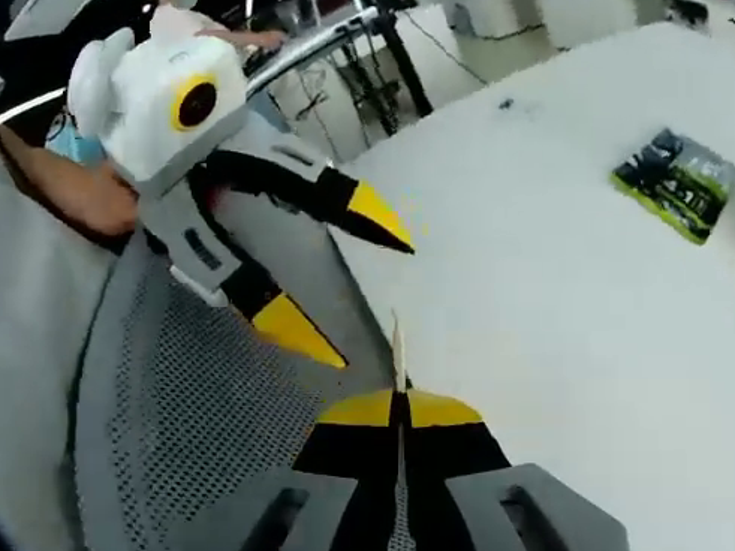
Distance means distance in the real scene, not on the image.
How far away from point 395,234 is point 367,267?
12.1cm

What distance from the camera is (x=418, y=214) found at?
0.312 meters

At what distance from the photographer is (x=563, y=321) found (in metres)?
0.187

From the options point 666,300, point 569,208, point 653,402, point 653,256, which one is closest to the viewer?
point 653,402

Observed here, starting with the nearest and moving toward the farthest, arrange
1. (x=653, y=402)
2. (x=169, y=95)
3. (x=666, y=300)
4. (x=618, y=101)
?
(x=169, y=95) → (x=653, y=402) → (x=666, y=300) → (x=618, y=101)

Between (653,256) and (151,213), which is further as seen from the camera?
(653,256)

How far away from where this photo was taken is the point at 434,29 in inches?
56.89

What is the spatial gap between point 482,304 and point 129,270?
25.2 cm

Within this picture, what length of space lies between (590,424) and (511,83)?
499 mm

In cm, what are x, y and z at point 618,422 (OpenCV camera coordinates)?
(14.7, 9.5, 13.1)

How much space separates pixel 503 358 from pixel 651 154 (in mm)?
272

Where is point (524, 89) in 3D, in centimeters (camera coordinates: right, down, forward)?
(23.7, -28.6, 38.1)

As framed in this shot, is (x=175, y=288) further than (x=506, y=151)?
No

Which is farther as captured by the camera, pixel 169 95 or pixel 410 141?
pixel 410 141

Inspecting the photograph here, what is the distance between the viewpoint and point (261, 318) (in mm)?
139

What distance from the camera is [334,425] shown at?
0.285 ft

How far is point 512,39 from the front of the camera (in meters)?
2.439

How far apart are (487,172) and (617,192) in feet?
0.457

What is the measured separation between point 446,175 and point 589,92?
27.5 centimetres

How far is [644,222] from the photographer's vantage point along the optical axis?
7.39 inches

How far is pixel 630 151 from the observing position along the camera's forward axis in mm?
230

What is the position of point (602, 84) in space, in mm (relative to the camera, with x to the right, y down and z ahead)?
(350, -287, 314)

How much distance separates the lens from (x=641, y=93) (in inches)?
10.49
